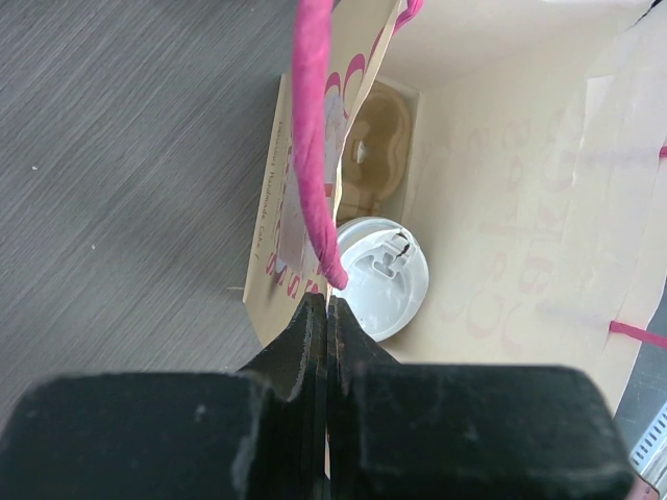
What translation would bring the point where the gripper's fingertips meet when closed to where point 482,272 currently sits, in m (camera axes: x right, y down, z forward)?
(0.095, -0.006, 0.106)

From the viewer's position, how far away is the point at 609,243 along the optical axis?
0.623 feet

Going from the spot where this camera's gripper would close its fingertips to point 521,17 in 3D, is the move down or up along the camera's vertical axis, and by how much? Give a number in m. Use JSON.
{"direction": "up", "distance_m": 0.141}

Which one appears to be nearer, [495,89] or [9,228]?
[495,89]

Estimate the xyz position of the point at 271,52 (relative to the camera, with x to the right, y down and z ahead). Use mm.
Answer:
(-55, -176, 358)

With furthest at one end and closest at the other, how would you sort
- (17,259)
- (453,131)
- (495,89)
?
(17,259), (453,131), (495,89)

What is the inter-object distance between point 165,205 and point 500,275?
0.886 feet

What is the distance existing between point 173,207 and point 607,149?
0.310 m

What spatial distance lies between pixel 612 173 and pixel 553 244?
0.043 meters

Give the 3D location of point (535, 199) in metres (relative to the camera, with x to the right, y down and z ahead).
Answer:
(0.111, -0.029, 0.226)

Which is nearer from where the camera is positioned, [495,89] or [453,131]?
[495,89]

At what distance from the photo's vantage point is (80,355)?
1.120ft

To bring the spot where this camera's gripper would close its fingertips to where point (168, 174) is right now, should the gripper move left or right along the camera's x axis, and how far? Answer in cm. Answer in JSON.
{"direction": "left", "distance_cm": 13.7}

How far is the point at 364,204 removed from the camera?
1.197 feet

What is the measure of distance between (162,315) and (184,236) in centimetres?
7.2

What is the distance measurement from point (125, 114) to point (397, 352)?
0.946ft

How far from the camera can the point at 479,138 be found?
0.889ft

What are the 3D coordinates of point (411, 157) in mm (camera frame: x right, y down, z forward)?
(66, -82, 355)

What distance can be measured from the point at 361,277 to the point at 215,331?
0.168 meters

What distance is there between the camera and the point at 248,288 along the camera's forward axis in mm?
361

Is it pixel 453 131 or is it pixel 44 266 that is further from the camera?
pixel 44 266

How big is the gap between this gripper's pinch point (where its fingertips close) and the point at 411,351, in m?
0.172

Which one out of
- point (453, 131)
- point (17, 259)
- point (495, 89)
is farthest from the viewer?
point (17, 259)

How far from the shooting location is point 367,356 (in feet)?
0.289

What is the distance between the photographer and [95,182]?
12.96 inches

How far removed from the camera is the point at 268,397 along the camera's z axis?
0.038 metres

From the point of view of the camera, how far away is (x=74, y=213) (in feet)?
1.074
